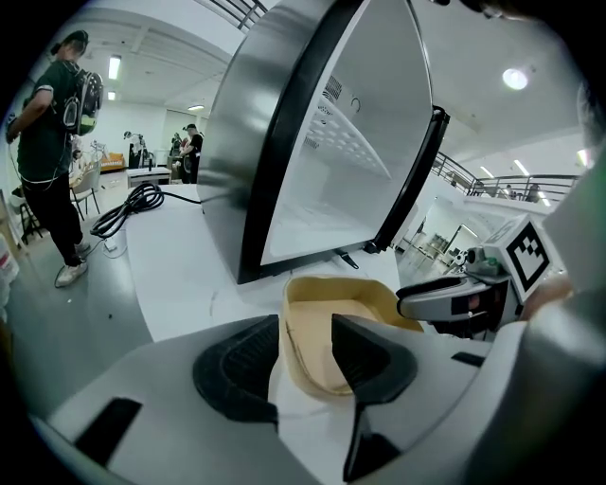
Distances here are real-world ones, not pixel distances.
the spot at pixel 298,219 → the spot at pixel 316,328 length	7.6 inches
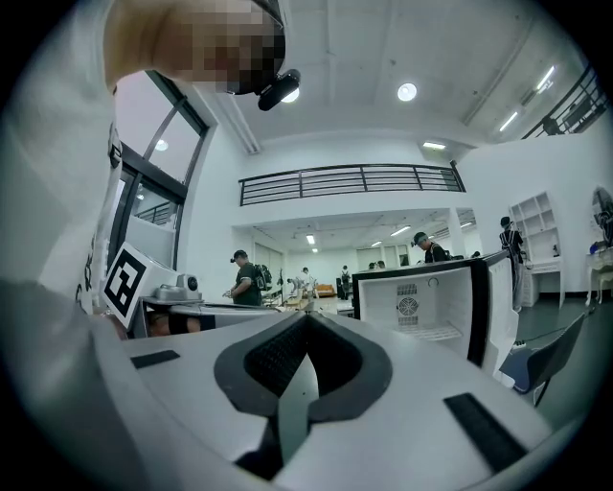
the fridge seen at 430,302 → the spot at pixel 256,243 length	180.7 inches
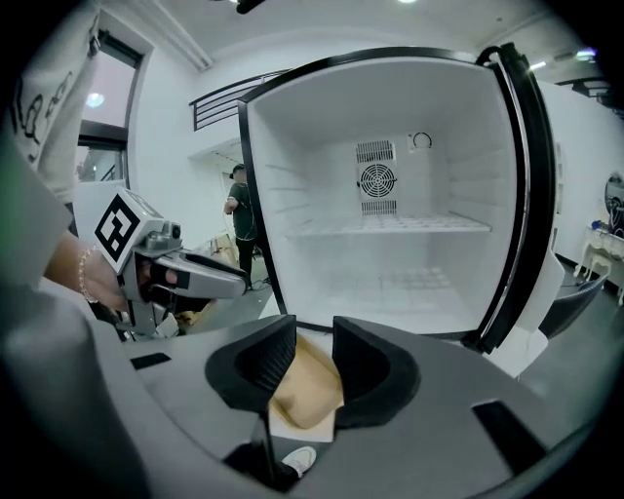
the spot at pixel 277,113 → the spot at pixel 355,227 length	9.6 inches
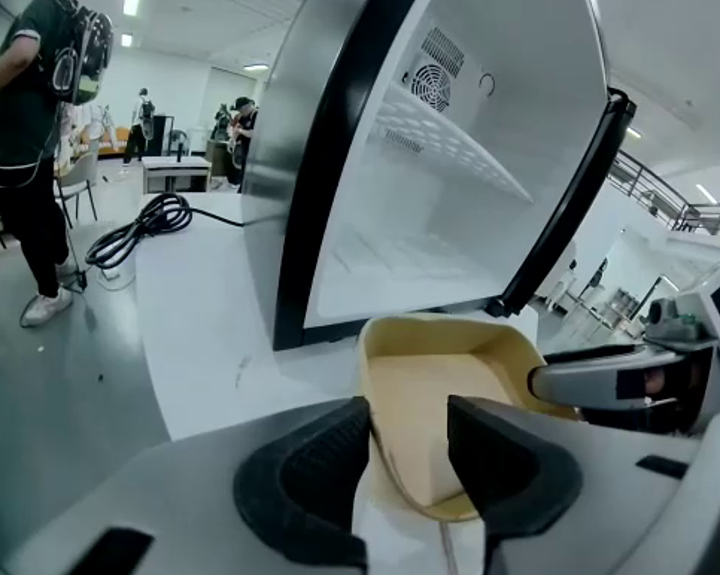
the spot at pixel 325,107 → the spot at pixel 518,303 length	17.2 inches
